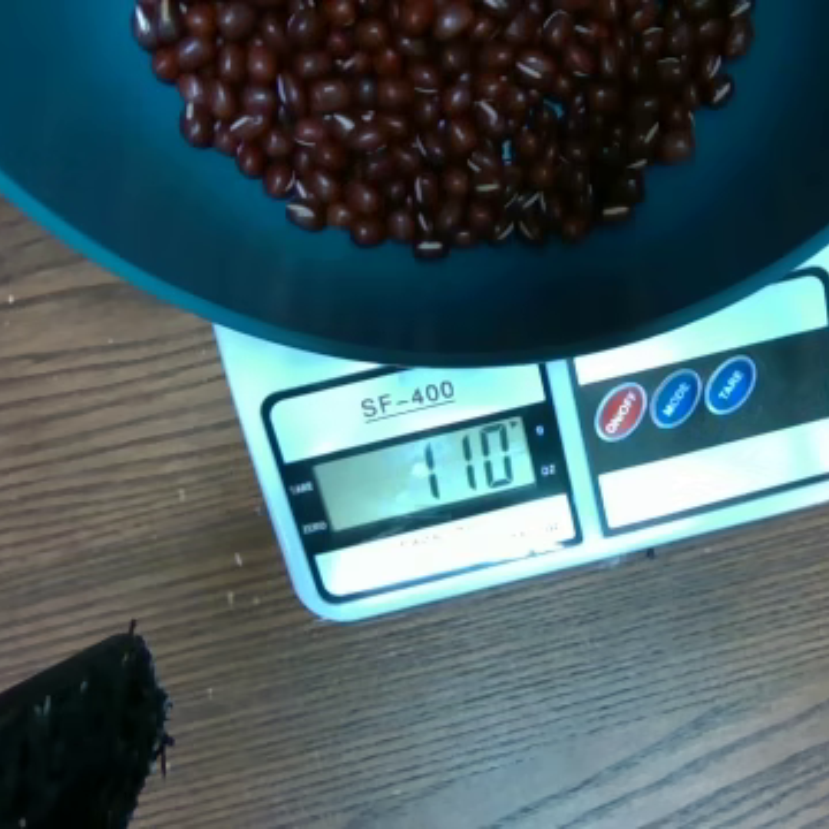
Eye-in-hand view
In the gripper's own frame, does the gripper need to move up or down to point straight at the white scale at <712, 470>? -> Down.
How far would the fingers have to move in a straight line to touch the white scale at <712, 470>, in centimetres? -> ~11.1 cm.
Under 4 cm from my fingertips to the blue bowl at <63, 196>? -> No.
